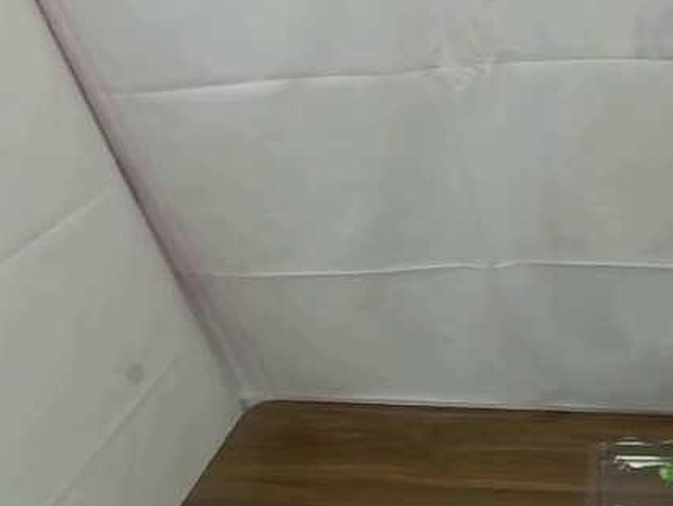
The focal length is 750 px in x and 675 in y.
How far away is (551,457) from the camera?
710 mm

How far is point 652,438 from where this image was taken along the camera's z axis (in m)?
0.70

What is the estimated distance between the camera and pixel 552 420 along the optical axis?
763mm

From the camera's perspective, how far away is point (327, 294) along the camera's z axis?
751 mm

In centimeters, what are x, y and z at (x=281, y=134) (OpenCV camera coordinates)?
(-4.0, -10.4, 64.3)

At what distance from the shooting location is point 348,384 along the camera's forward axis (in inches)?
32.90

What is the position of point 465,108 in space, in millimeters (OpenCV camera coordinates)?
(95, -122, 574)

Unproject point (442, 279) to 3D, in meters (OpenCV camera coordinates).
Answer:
(0.092, 0.027, 0.692)

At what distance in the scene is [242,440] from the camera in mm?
844

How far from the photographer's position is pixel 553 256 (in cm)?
63.2

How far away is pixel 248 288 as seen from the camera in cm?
77.7

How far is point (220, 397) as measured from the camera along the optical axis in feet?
2.77
